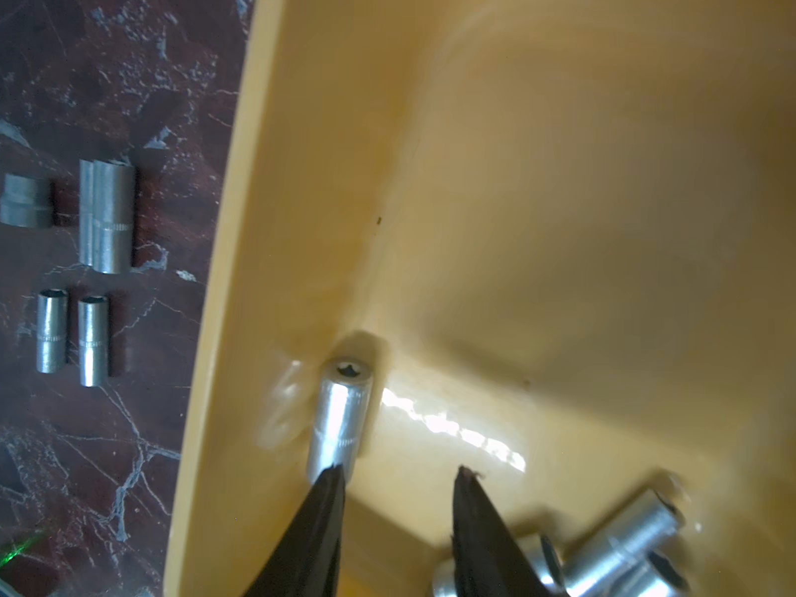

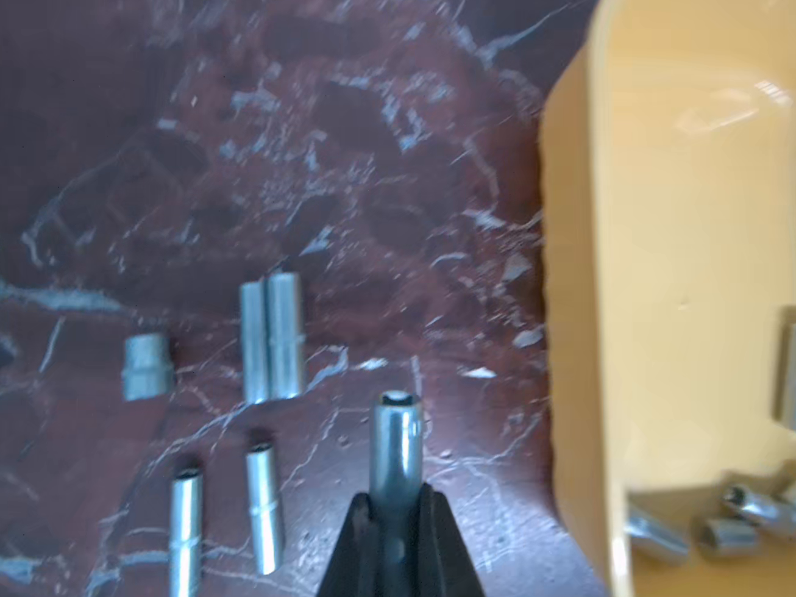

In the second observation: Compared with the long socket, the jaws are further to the right in the image.
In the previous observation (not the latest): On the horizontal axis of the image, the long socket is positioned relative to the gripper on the left.
